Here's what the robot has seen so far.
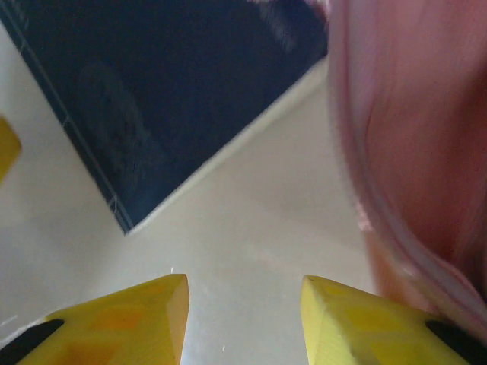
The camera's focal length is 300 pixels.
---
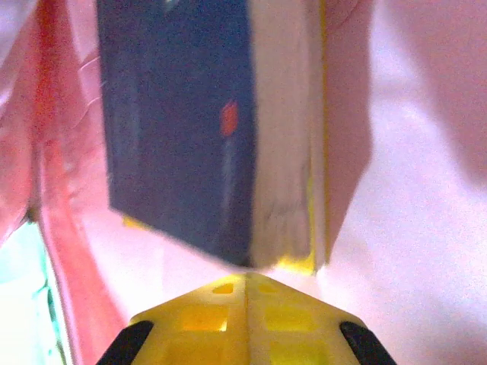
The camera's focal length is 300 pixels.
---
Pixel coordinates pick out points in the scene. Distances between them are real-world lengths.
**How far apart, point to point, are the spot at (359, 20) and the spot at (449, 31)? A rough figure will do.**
A string stretched from the spot at (359, 20) to the spot at (449, 31) would measure 3 centimeters.

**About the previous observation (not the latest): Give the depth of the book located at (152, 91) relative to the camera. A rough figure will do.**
The depth of the book located at (152, 91) is 13 centimeters.

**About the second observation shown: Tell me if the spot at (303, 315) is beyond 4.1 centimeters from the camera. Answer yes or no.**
yes

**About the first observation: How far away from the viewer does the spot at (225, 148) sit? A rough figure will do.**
The distance between the lens and the spot at (225, 148) is 12 centimeters.

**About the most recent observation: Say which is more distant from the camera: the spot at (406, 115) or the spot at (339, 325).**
As for the spot at (406, 115) and the spot at (339, 325), the farther away is the spot at (406, 115).

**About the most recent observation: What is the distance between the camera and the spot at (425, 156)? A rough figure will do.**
The spot at (425, 156) has a depth from the camera of 10 centimeters.

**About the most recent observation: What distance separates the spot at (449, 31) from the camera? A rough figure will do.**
The camera sees the spot at (449, 31) at a depth of 9 centimeters.

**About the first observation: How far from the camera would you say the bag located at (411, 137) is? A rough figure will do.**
The scene depth at the bag located at (411, 137) is 9 centimeters.

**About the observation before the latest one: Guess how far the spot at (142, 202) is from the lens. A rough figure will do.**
The range from the camera to the spot at (142, 202) is 14 centimeters.

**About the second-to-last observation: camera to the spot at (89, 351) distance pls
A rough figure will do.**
Looking through the camera, the spot at (89, 351) is about 6 centimeters away.

